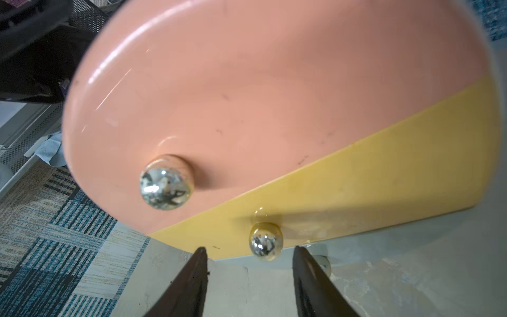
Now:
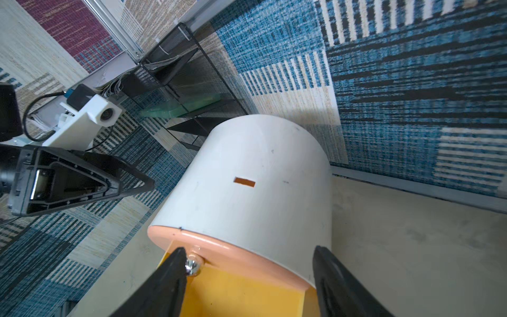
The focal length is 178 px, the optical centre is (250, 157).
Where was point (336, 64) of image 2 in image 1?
out of view
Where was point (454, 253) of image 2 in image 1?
out of view
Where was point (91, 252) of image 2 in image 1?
[101, 280]
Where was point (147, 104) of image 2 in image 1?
hidden
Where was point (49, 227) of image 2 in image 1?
[43, 262]
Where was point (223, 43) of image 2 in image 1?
out of view
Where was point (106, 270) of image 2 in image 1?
[120, 297]
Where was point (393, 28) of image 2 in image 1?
out of view
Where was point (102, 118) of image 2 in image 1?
moved
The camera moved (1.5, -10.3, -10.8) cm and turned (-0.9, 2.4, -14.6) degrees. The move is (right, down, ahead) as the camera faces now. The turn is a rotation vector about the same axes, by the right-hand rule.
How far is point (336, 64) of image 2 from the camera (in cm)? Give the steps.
In image 1: out of view, so can't triangulate
Depth ≈ 28.6 cm
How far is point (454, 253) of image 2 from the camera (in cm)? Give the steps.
In image 1: out of view, so can't triangulate
Depth ≈ 24.7 cm
